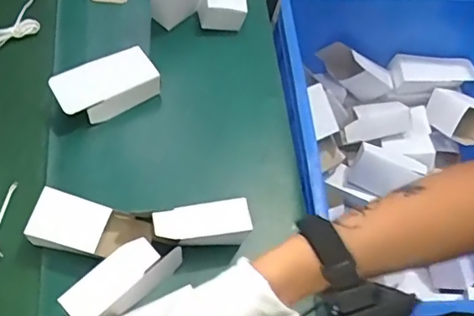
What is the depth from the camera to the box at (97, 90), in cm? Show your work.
Edge pixels: (60, 107), (156, 68)
Actual span parallel to the image plane ≈ 14.7 cm
Span in pixels = √((156 − 60)² + (107 − 68)²) = 104 px
Focal length ≈ 520 px
Depth = focal length × actual span / span in pixels = 520 × 14.7 / 104 = 73.5 cm
